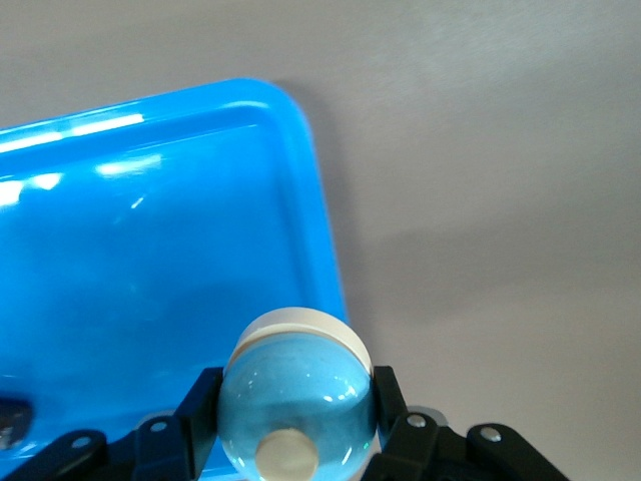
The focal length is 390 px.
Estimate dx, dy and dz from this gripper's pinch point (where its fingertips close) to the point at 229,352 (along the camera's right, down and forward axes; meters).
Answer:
(-0.057, 0.020, 0.118)

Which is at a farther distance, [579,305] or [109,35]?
[579,305]

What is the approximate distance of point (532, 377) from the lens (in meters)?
0.289

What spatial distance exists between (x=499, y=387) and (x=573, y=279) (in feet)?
0.317

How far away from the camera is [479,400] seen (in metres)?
0.295

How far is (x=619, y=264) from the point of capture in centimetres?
26.4

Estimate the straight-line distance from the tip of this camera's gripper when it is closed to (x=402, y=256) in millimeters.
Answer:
129

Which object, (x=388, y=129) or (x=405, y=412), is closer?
(x=405, y=412)

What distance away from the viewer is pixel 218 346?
0.280 meters

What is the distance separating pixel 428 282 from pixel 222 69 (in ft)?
0.627

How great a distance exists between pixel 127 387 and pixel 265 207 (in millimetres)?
178

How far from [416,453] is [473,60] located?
0.220 m

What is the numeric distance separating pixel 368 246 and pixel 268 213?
6.9 cm

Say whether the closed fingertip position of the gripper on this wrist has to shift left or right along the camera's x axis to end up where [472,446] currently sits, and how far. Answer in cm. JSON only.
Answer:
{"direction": "right", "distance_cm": 5.1}

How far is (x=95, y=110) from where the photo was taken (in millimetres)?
209

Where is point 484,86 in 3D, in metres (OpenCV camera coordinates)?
(0.098, -0.095, 0.234)

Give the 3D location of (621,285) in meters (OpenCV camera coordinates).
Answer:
(0.209, 0.030, 0.268)

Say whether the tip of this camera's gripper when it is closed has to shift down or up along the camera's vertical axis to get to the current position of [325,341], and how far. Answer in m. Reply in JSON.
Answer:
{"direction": "up", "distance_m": 0.025}

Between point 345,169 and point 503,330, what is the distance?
163mm

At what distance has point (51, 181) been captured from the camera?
0.822 ft

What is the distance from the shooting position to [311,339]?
0.450 ft

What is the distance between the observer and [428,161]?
247 mm

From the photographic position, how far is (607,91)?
0.768 ft

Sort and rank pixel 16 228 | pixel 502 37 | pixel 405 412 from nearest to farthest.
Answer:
pixel 405 412 < pixel 502 37 < pixel 16 228

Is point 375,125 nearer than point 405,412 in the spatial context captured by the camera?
No

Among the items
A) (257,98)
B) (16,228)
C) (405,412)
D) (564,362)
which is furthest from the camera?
(564,362)

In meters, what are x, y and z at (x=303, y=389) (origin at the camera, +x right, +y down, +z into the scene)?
(-0.006, 0.047, 0.124)
